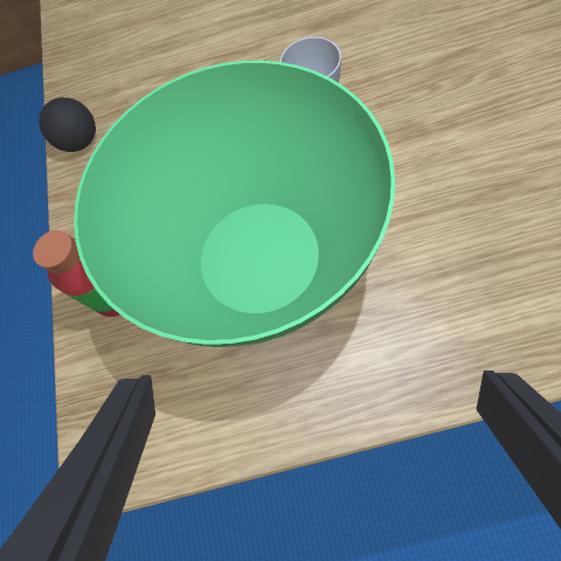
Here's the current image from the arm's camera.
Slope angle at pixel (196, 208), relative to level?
58°.
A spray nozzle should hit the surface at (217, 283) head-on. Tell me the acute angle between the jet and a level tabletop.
90°.
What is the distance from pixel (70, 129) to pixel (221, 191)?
0.170 m.
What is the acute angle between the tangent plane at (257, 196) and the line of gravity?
35°.
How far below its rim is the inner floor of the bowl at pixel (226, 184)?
0.115 m.
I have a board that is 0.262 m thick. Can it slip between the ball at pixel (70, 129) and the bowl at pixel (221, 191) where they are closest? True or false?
False.
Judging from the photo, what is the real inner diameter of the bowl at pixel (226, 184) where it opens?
0.212 m.
